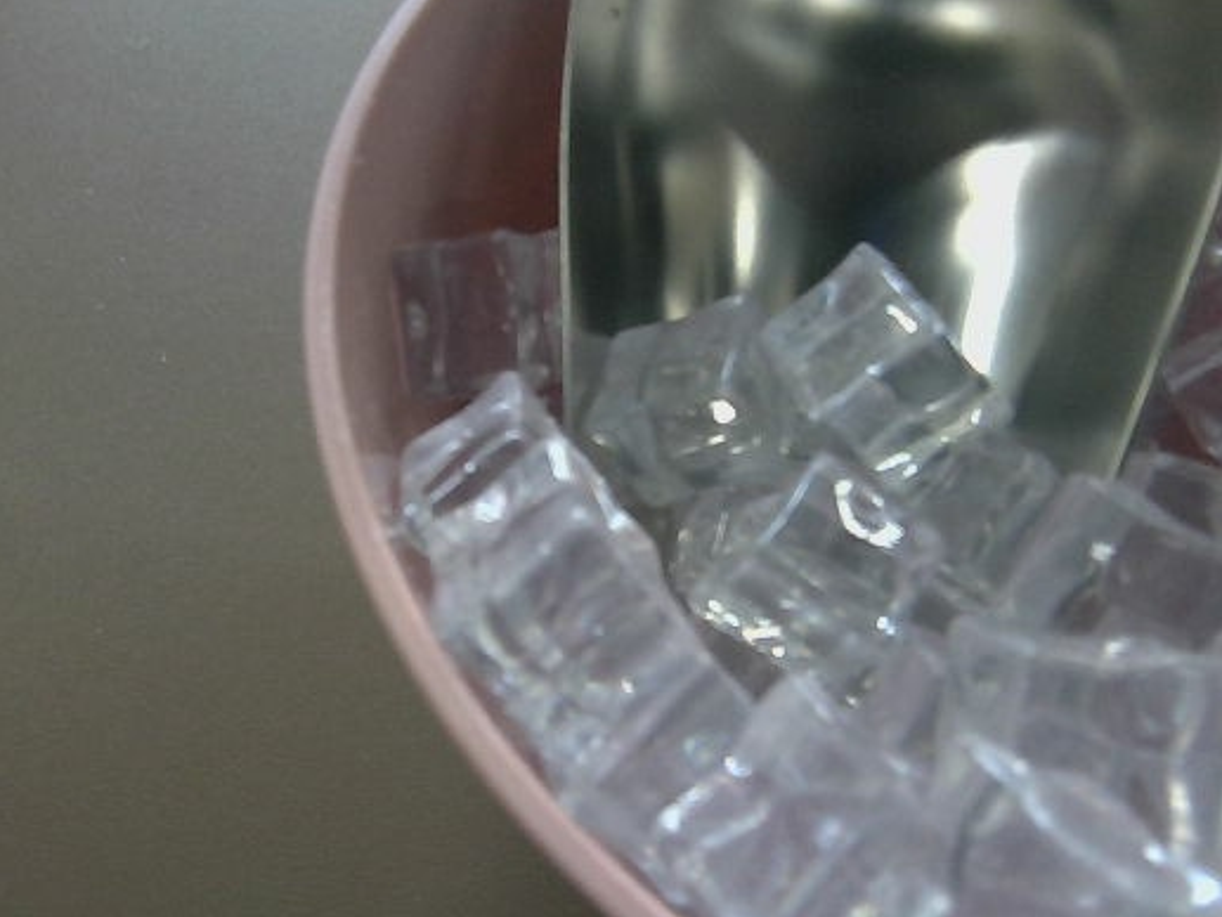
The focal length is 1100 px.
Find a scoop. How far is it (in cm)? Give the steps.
Position in the image: (986, 88)
Edges: (563, 185), (1218, 185)
Size in pixels = 1218 − 563 = 655 px
True size ≈ 9.9 cm
Distance = focal length × true size ÷ size in pixels = 1100 × 9.9 ÷ 655 = 16.6 cm
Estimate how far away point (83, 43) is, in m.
0.279
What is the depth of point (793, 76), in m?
0.170
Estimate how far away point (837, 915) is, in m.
0.121
